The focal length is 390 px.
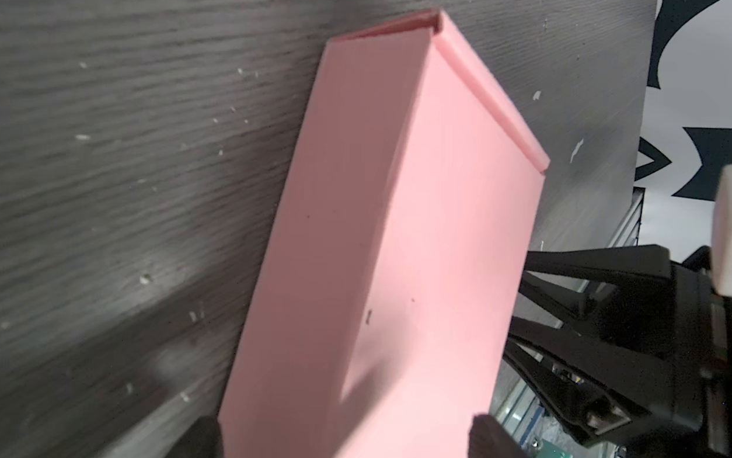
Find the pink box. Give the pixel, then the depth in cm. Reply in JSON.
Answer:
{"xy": [404, 246], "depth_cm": 9.7}

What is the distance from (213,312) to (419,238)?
0.197 ft

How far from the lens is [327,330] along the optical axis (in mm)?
93

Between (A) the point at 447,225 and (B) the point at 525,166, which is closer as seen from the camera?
(A) the point at 447,225

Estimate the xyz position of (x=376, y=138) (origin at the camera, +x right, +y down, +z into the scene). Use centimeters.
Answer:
(0.2, -2.1, 9.7)

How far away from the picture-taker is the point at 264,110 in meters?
0.11

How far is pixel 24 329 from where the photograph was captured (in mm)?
75

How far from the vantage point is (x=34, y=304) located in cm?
7.6

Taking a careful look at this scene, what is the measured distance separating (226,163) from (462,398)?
0.346 feet

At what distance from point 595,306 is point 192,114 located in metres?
0.22

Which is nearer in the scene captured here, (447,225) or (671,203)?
(447,225)

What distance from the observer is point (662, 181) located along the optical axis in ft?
2.07

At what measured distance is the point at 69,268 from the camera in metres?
0.08

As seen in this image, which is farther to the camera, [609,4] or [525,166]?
[609,4]

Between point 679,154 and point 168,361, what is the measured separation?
0.73m

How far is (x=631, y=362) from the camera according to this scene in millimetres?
165

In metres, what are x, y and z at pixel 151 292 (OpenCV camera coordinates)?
(-0.053, 0.015, 0.093)

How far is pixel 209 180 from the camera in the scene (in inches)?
3.91
